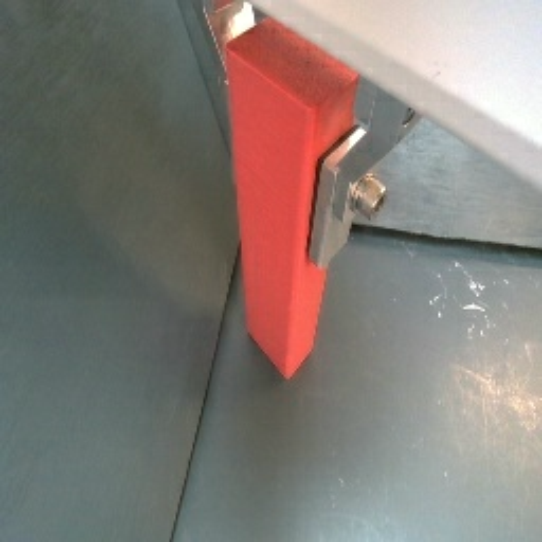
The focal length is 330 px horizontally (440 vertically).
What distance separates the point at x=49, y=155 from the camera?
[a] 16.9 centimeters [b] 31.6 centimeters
a
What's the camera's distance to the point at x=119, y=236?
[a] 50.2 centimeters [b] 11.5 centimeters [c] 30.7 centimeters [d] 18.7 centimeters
d
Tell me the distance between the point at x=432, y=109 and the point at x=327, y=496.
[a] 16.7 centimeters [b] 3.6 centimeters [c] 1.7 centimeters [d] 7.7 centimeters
a
